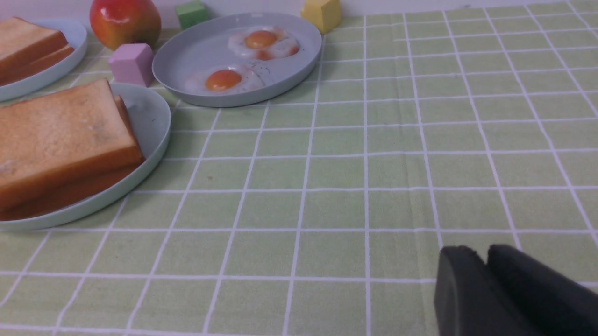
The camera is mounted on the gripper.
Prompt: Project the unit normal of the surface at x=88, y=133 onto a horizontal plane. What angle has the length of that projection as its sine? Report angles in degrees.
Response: 5°

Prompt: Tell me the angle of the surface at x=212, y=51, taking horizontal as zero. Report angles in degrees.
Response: 2°

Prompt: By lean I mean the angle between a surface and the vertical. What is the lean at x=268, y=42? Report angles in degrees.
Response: 83°

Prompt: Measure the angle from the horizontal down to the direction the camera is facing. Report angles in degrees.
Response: 42°

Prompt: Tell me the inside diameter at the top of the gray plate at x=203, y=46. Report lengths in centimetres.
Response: 18 cm

